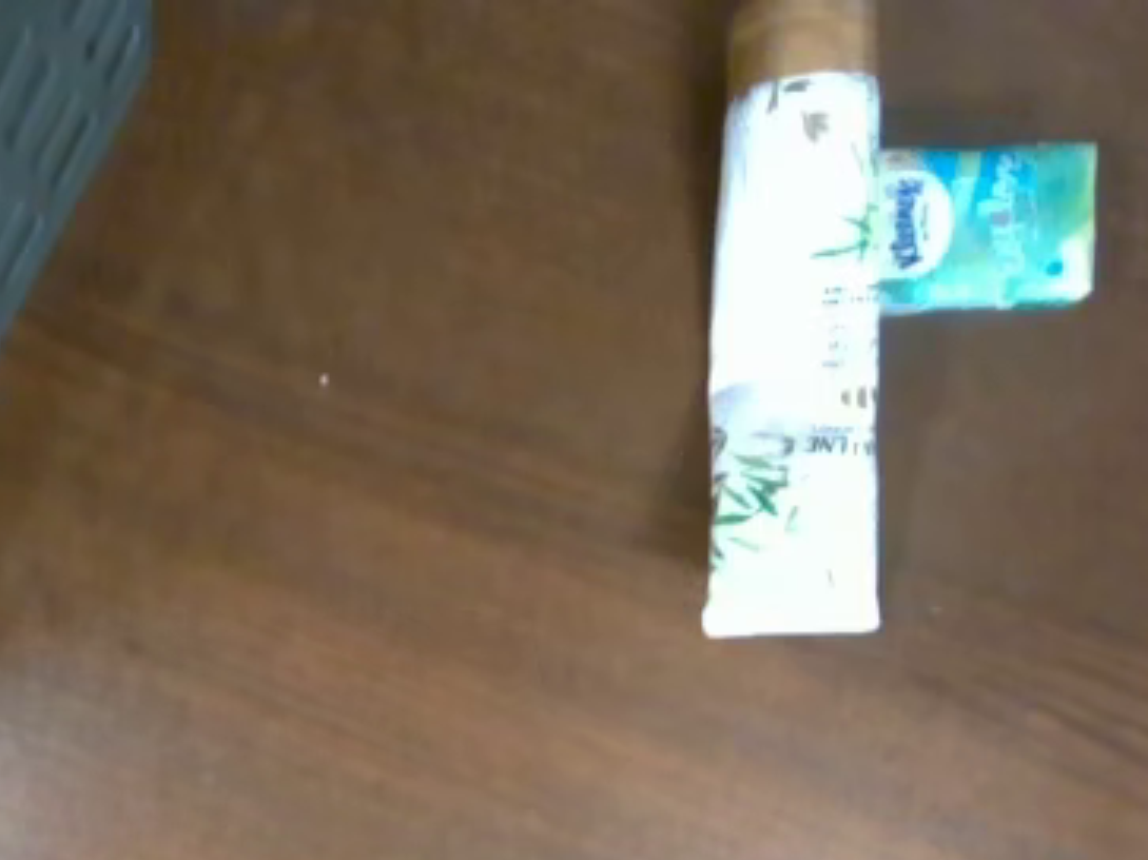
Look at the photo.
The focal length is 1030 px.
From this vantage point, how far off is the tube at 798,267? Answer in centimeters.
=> Roughly 33.1cm.
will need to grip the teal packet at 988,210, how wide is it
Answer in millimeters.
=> Roughly 71mm.
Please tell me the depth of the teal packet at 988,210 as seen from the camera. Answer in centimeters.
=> Roughly 34.0cm.
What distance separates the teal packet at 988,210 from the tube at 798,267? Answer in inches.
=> Roughly 2.8in.
